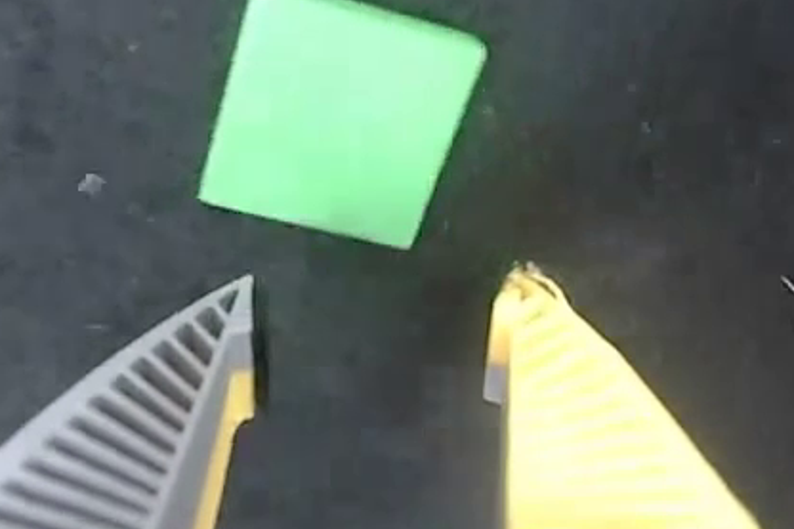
Measured across, the green square comes to 3.5 centimeters.
The camera depth at the green square is 13.0 centimeters.
